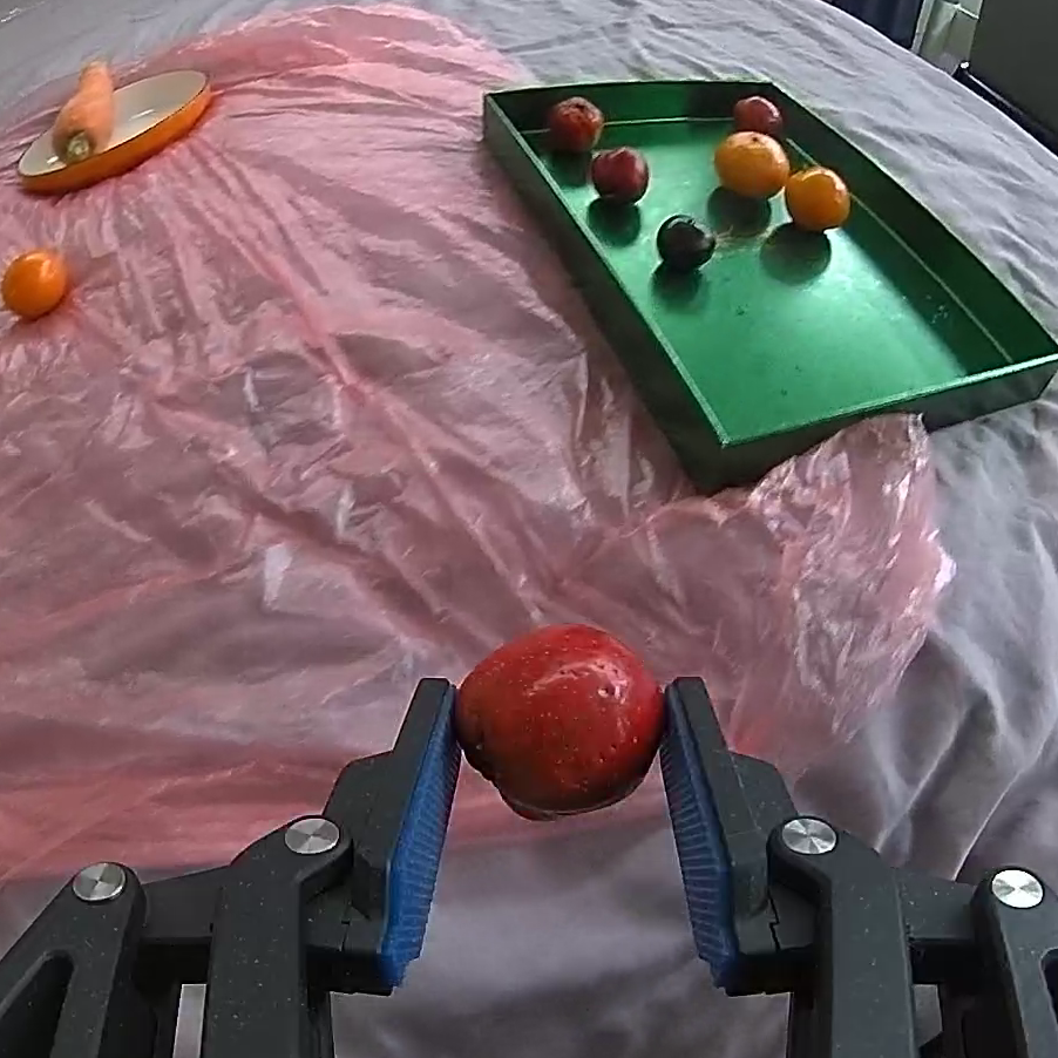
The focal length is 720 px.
**Which direction, right or left as seen by the camera, moves the red apple horizontally farther from the carrot?
(A) left (B) right**
B

**If this image were shown on a transparent display and viewed from its front, is the red apple to the left or right of the carrot?
(A) right (B) left**
A

**If the gripper always grabs whichever remaining object is closest to the camera, would it grab the carrot earlier than the red apple?
(A) yes (B) no**
B

